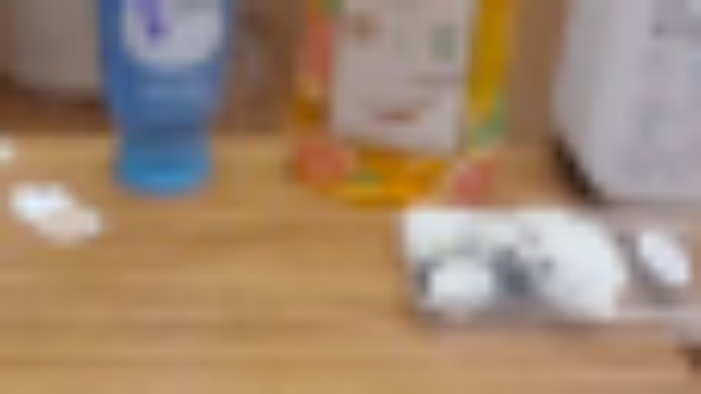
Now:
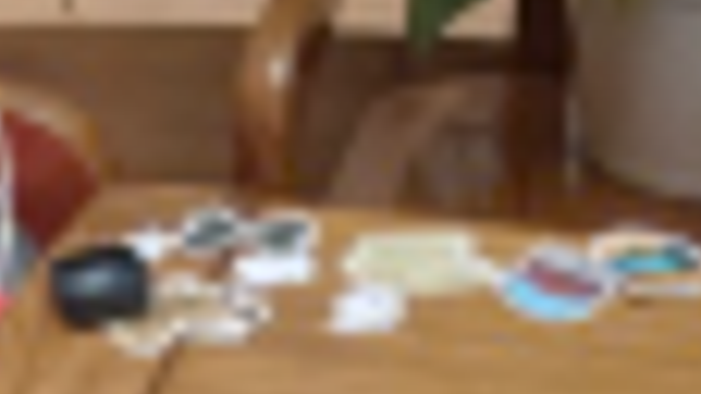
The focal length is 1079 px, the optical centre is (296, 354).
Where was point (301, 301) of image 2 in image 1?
out of view
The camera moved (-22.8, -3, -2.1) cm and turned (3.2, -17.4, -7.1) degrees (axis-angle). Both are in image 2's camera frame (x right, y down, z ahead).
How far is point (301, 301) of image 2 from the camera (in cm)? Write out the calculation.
In image 1: out of view, so can't triangulate
Estimated depth ≈ 45.4 cm
